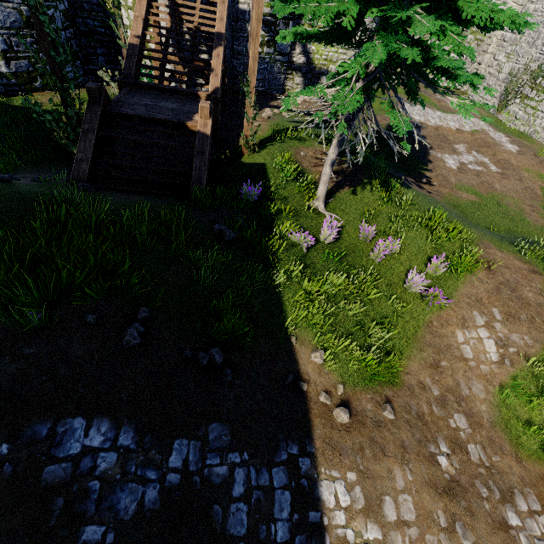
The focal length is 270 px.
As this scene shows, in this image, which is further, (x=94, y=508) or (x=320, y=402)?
(x=320, y=402)

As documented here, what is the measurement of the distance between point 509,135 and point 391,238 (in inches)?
764

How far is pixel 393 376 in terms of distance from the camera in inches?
238

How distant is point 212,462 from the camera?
3885 mm

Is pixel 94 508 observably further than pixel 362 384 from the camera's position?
No

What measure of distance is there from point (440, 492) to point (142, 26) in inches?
634

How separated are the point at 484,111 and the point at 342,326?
26993 mm

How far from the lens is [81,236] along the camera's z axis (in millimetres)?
4461

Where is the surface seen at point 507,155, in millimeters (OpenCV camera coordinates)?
(14851, -7385, 17188)

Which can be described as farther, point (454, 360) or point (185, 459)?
point (454, 360)

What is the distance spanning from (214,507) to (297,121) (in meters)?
15.2

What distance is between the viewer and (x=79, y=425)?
3.42 m

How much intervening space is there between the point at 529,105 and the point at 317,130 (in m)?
20.7

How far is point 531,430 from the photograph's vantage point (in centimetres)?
580

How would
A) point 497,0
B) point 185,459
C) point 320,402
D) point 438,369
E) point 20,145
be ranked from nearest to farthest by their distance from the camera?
point 185,459 < point 320,402 < point 438,369 < point 20,145 < point 497,0

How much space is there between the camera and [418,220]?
9.11 meters

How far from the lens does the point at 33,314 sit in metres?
3.57

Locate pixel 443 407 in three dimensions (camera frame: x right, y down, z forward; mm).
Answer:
(3692, 2922, 5863)

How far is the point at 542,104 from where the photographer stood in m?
20.6

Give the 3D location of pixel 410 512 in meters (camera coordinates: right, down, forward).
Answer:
(2.25, 3.89, 4.41)

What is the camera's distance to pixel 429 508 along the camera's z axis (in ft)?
14.8

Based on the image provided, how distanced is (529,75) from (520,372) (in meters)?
27.8

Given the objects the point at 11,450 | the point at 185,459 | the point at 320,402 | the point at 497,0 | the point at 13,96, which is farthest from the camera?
the point at 497,0
